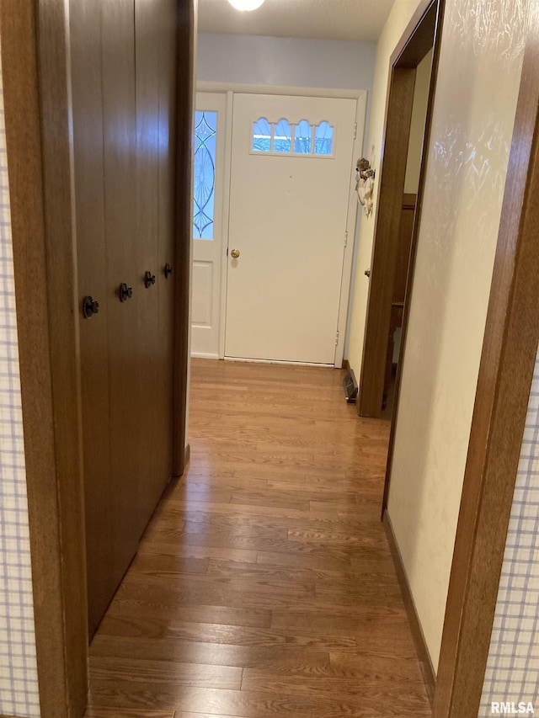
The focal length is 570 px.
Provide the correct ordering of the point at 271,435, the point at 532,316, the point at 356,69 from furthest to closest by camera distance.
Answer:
the point at 356,69 > the point at 271,435 > the point at 532,316

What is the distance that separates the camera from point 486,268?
128cm

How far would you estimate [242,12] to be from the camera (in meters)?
3.46

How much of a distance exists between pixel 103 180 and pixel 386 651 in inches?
57.5

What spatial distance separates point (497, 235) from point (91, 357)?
3.18 feet

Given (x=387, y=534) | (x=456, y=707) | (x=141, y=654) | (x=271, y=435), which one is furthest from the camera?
(x=271, y=435)

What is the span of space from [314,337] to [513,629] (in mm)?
3238

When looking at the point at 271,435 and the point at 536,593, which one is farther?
the point at 271,435

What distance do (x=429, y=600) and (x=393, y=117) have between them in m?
2.45

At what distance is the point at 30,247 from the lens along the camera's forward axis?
1.00 metres

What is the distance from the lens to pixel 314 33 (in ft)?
12.3

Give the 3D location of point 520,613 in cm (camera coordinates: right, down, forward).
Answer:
(53, 54, 121)

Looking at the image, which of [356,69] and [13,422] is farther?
[356,69]

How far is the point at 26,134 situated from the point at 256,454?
6.70 ft

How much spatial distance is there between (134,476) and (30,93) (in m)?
1.23

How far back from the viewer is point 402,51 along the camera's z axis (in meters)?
2.73

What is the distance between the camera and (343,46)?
3.86 m

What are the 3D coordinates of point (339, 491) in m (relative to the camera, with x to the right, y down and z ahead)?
(0.31, 0.58, 2.48)

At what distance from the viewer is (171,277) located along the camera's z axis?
2.21 m

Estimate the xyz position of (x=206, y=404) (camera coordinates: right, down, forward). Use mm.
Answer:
(-375, 272, 3408)

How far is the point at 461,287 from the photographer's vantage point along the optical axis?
4.79 feet

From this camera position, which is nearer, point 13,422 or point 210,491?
point 13,422

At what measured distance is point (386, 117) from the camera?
309 centimetres
